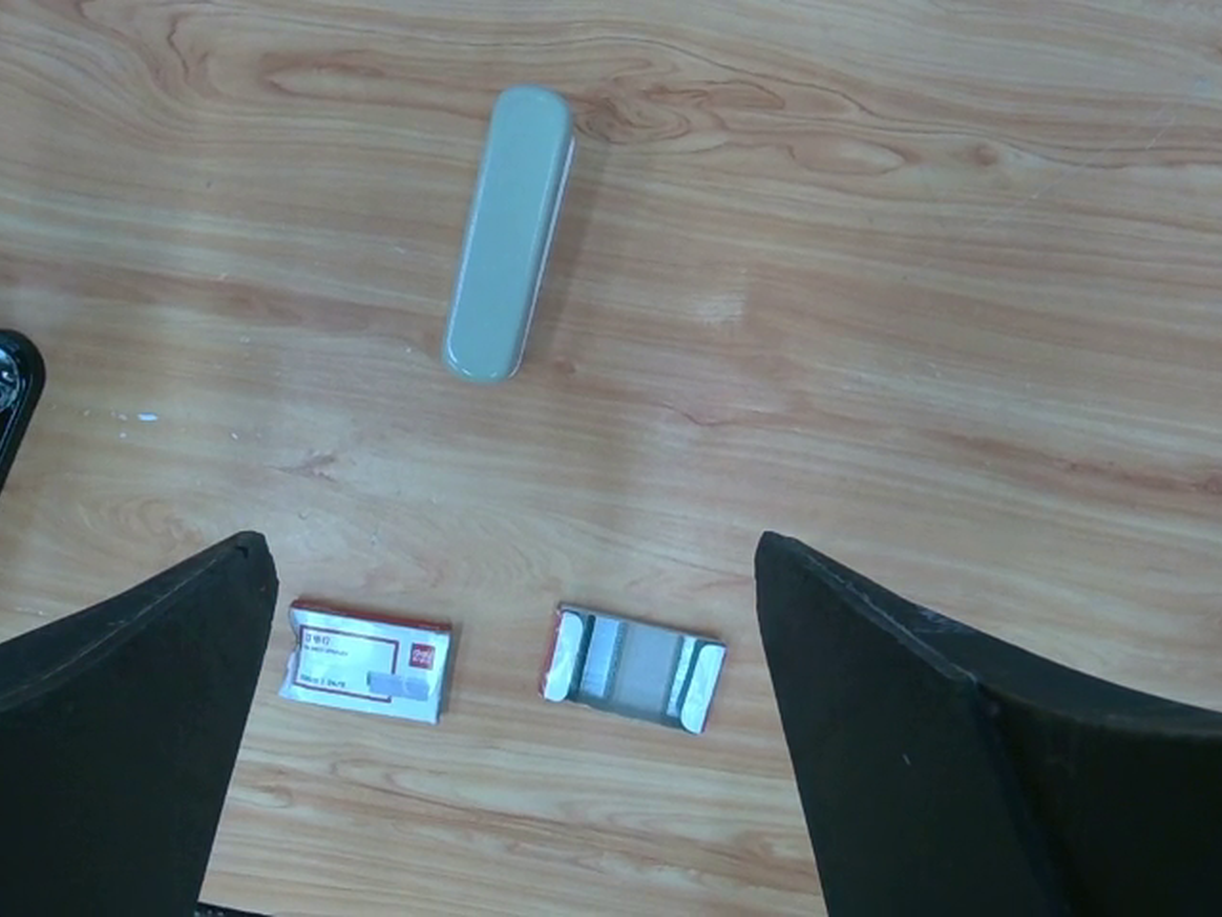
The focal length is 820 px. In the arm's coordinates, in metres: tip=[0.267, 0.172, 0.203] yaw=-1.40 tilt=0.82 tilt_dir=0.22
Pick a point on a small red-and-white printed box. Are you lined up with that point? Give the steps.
Small red-and-white printed box: pixel (369, 663)
Going straight down, the gripper lands at: (532, 471)
Error right in the image ≈ -0.067 m
Error up in the image ≈ -0.078 m
Image right, in the arm's axes = (cos(yaw), sin(yaw)) = (cos(-1.40), sin(-1.40)) = (0.170, -0.985)
Image up, in the arm's axes = (-sin(yaw), cos(yaw)) = (0.985, 0.170)
Move = error right * image right + error up * image up = -0.067 * (0.170, -0.985) + (-0.078) * (0.985, 0.170) = (-0.088, 0.053) m
Target = tip + move = (0.267, 0.172) + (-0.088, 0.053) = (0.179, 0.225) m
Length of the move = sqrt((-0.088)^2 + 0.053^2) = 0.103 m
Lined up (within 0.02 m)? 0.103 >= 0.02, so no
